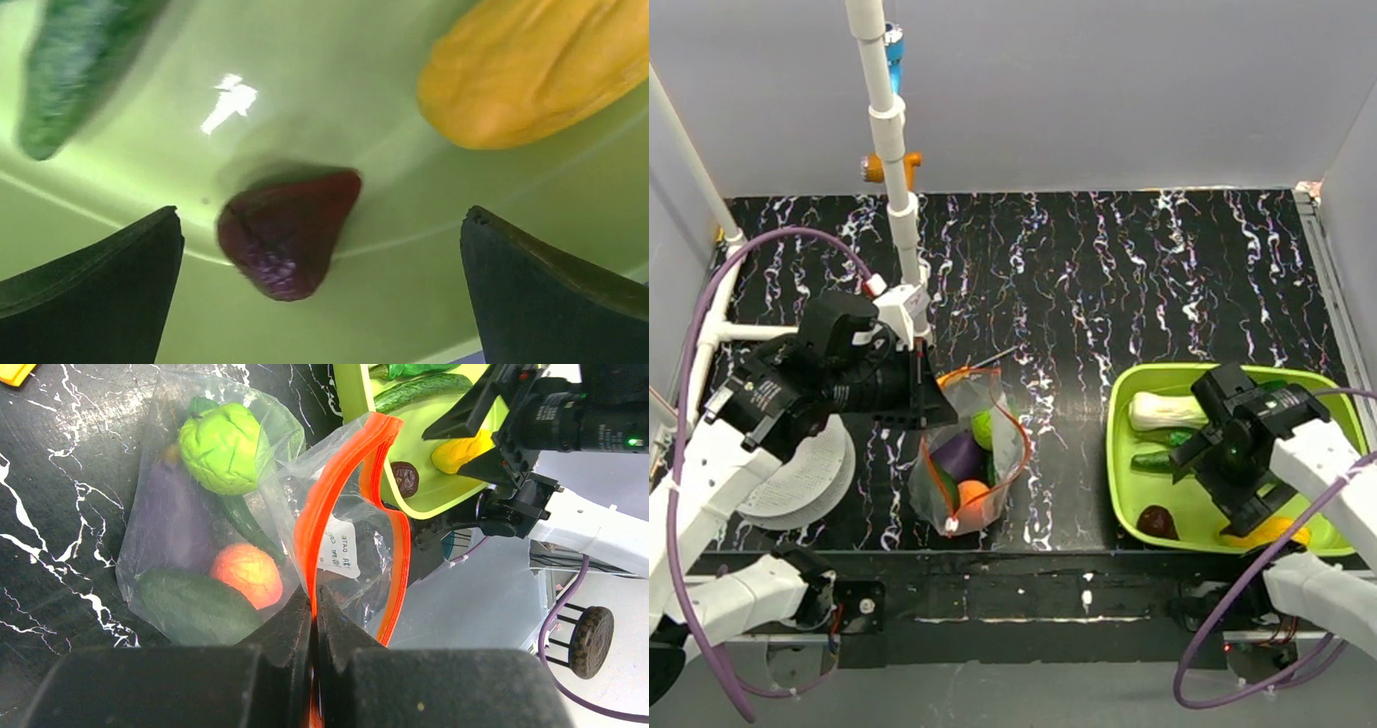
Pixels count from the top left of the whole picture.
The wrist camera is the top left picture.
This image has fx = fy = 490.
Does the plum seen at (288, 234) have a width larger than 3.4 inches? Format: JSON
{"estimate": false}
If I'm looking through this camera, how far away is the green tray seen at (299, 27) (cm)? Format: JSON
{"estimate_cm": 16.7}
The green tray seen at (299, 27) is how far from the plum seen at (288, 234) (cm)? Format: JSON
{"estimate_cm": 7.8}
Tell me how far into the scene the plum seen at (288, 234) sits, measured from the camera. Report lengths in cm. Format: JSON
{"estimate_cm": 18.8}
